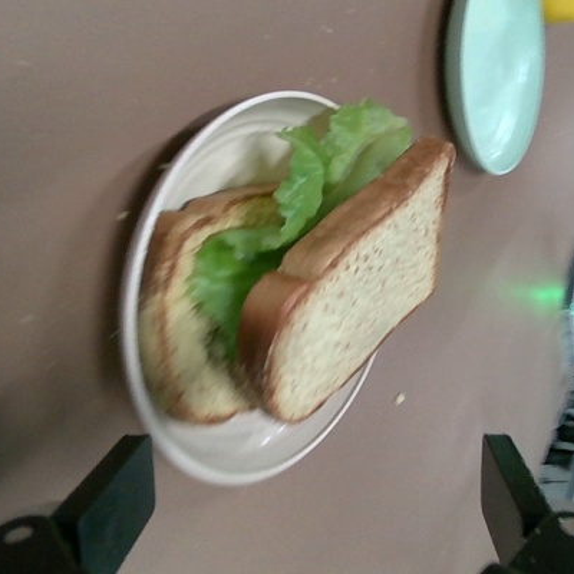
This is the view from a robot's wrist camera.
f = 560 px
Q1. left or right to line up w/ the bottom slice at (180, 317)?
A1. left

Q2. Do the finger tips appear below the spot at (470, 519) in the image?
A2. no

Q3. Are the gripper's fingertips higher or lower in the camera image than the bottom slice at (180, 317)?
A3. lower

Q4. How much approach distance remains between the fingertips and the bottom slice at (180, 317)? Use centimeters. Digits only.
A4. 7.5

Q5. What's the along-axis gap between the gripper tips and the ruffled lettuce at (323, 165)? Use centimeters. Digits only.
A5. 10.9

